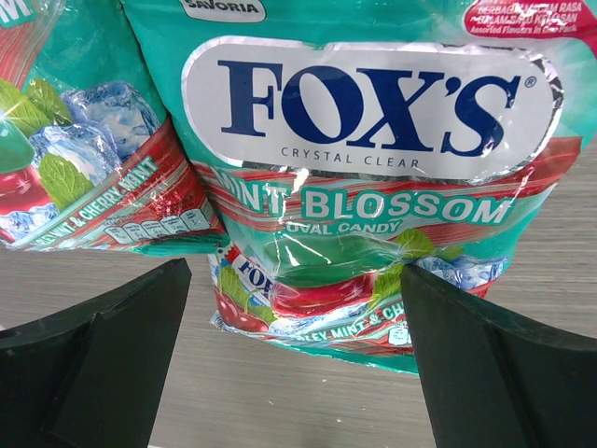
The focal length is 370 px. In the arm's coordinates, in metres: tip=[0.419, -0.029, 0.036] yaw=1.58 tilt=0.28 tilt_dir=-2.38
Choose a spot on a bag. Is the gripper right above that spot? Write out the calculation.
Bag: at (98, 176)
Going straight down, the gripper lands at: (293, 267)
Offset right in the image ≈ -0.051 m
Offset up in the image ≈ 0.053 m
Image right, in the arm's axes = (cos(yaw), sin(yaw)) = (cos(1.58), sin(1.58)) = (-0.009, 1.000)
Image up, in the arm's axes = (-sin(yaw), cos(yaw)) = (-1.000, -0.009)
Move = offset right * image right + offset up * image up = -0.051 * (-0.009, 1.000) + 0.053 * (-1.000, -0.009) = (-0.053, -0.051) m
New position = tip + move = (0.419, -0.029) + (-0.053, -0.051) = (0.366, -0.080) m
Distance to move = sqrt((-0.053)^2 + (-0.051)^2) = 0.074 m
Lined up (within 0.02 m)? 0.074 >= 0.02, so no
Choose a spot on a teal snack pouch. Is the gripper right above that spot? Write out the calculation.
Teal snack pouch: at (366, 137)
Going straight down, the gripper lands at: (293, 267)
Offset right in the image ≈ 0.022 m
Offset up in the image ≈ 0.065 m
Image right, in the arm's axes = (cos(yaw), sin(yaw)) = (cos(1.58), sin(1.58)) = (-0.009, 1.000)
Image up, in the arm's axes = (-sin(yaw), cos(yaw)) = (-1.000, -0.009)
Move = offset right * image right + offset up * image up = 0.022 * (-0.009, 1.000) + 0.065 * (-1.000, -0.009) = (-0.065, 0.021) m
New position = tip + move = (0.419, -0.029) + (-0.065, 0.021) = (0.354, -0.008) m
Distance to move = sqrt((-0.065)^2 + 0.021^2) = 0.068 m
Lined up (within 0.02 m)? 0.068 >= 0.02, so no
